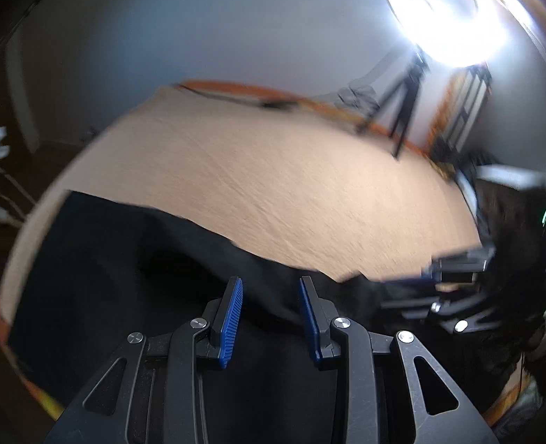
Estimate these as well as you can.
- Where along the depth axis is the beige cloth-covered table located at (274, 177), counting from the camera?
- 23.7 cm
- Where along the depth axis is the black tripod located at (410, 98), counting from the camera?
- 27.3 cm
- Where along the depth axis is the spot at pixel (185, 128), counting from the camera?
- 28.1 cm
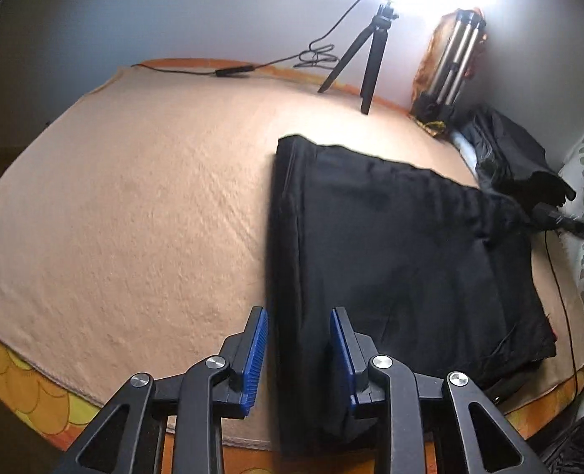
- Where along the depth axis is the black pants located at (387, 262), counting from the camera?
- 16.6 cm
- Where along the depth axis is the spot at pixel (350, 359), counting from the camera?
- 7.6 cm
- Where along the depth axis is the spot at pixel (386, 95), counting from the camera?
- 47.2 cm
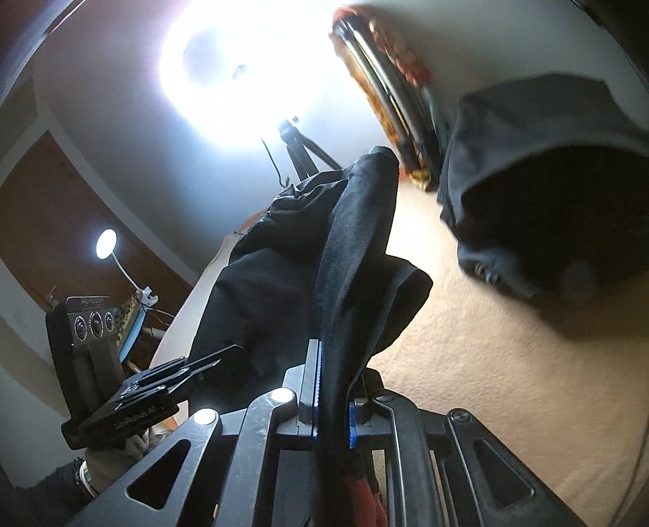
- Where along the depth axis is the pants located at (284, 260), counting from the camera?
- 19.2 cm
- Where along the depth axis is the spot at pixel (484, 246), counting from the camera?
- 18.9 cm
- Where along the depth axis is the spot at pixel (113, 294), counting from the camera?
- 130.4 cm
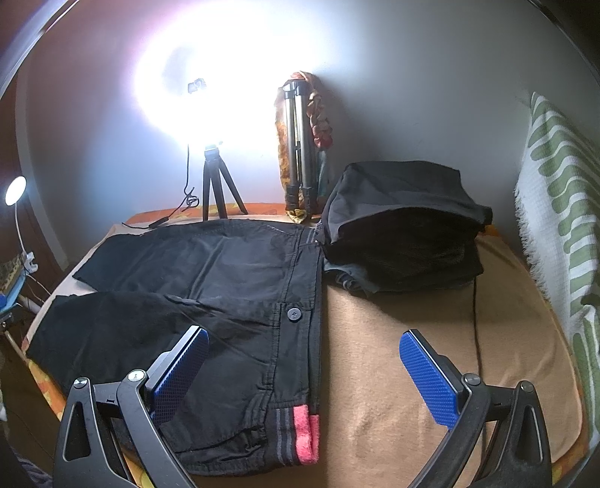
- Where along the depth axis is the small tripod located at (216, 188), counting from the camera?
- 44.4 cm
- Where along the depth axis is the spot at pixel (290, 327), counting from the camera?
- 26.3 cm
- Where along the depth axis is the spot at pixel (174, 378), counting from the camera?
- 7.1 cm
